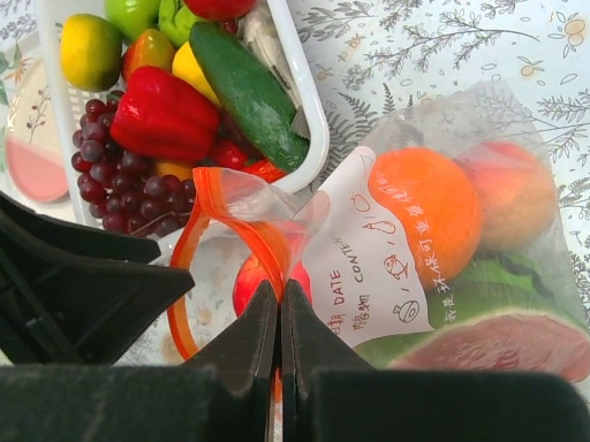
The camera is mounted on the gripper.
> Do you think the point at x=577, y=117 or the point at x=309, y=338 is closer to the camera?
point at x=309, y=338
> Do you think the point at x=258, y=295 or the point at x=545, y=244 is closer to the camera?
point at x=258, y=295
> Do you think the point at x=30, y=280 or the point at x=180, y=221 is closer to the camera?
point at x=30, y=280
> In this picture, how far from the camera is the point at x=143, y=265 in mm? Just the number.
250
